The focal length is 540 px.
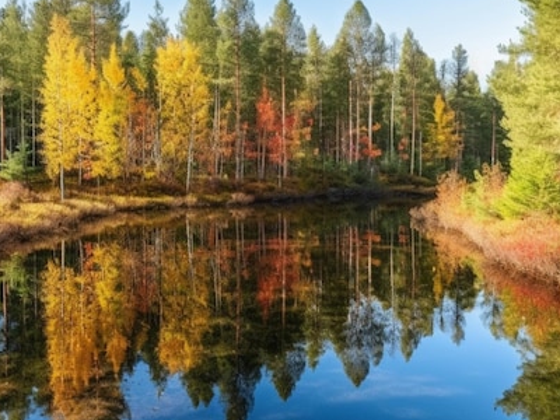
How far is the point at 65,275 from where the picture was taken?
64.0 feet

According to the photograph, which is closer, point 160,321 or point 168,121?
point 160,321

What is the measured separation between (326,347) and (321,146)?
2289 inches

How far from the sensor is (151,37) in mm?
61059

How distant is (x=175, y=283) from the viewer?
18.8 m

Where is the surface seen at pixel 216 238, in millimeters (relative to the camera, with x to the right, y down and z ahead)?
(-3369, 1495, 28518)

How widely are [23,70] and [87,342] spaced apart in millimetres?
41973

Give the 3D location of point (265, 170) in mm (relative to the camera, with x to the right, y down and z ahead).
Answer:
(-1717, -4547, 61605)

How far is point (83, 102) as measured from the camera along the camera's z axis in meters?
38.3

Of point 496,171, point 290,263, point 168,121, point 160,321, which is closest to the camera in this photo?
point 160,321

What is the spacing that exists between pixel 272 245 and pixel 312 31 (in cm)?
4806

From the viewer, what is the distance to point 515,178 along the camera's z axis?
24117 millimetres

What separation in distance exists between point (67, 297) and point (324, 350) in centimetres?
840

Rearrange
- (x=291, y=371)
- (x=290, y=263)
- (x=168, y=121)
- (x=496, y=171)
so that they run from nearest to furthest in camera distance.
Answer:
(x=291, y=371)
(x=290, y=263)
(x=496, y=171)
(x=168, y=121)

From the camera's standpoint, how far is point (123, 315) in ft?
48.6

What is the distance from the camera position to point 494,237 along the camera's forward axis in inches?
933

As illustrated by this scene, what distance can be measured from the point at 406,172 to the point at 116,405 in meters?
61.3

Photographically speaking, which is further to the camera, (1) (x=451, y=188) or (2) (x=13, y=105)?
(2) (x=13, y=105)

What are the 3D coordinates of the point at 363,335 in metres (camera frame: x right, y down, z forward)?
(2.10, 3.18, 14.12)

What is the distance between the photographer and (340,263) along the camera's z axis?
75.8 feet

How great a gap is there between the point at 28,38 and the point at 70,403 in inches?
1806

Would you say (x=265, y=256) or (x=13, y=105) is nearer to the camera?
(x=265, y=256)

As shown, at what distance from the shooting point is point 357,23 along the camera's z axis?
61.8 m
